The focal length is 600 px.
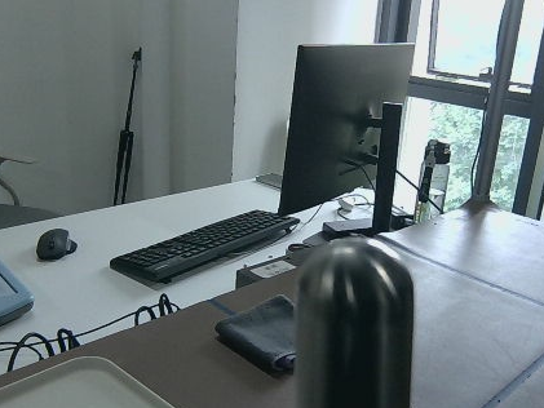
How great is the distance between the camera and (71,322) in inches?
39.30

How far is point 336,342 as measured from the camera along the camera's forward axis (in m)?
0.096

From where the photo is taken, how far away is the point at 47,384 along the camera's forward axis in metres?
0.667

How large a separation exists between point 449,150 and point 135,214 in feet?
2.548

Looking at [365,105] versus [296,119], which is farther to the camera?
[365,105]

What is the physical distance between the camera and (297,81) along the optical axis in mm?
1064

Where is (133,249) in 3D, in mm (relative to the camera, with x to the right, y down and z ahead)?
(-295, 99, 1303)

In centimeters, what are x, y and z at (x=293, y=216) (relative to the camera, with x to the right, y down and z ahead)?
(5.7, 3.2, 154.3)

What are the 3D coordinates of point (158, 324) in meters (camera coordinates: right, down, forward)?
(-0.151, 0.161, 0.804)

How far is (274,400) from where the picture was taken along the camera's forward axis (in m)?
0.658

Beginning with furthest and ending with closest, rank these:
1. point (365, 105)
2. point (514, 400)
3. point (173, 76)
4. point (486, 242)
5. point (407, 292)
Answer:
point (173, 76) → point (365, 105) → point (486, 242) → point (514, 400) → point (407, 292)

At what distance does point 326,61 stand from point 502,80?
42.4 centimetres

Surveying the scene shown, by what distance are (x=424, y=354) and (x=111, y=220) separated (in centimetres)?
92.9

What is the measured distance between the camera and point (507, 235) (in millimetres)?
1201

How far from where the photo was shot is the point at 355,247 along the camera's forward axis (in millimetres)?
103

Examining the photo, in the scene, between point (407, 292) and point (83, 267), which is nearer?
point (407, 292)

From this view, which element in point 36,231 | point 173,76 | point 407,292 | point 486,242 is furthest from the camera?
point 173,76

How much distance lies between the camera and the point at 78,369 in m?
0.694

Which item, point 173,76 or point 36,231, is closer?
point 36,231

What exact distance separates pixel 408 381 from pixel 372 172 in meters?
1.310

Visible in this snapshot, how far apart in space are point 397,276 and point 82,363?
26.23 inches

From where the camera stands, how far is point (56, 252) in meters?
1.240

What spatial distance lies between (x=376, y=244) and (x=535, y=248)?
1145 mm
